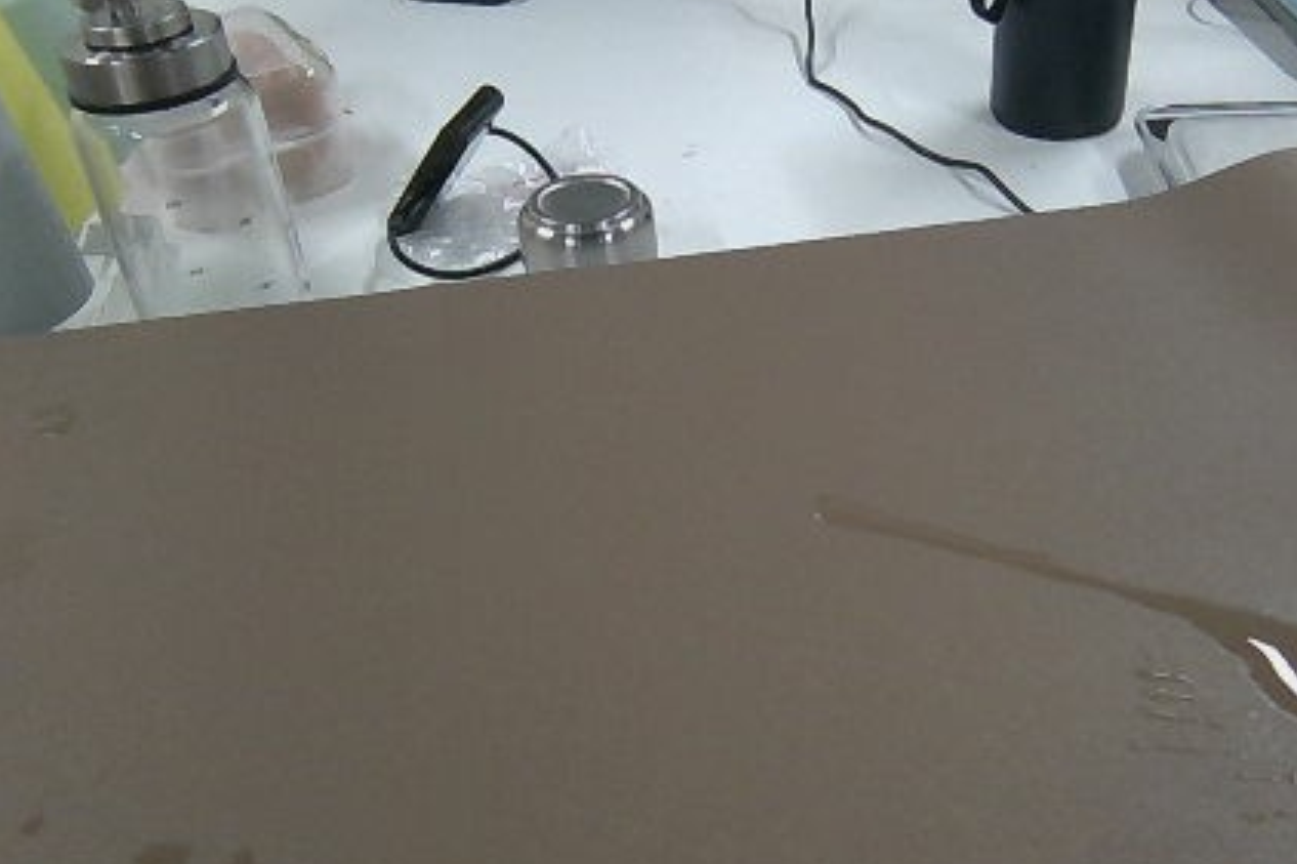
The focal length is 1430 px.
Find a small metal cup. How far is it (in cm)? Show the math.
Position in the image: (585, 219)
Edges: (522, 227), (650, 211)
Apparent size = √((650 - 522)² + (227 - 211)²) = 129 px
Real size ≈ 5.3 cm
Distance from the camera = focal length × real size / apparent size = 1430 × 5.3 / 129 = 58.8 cm
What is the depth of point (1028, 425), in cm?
37.3
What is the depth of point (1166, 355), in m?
0.397
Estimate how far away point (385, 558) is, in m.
0.341
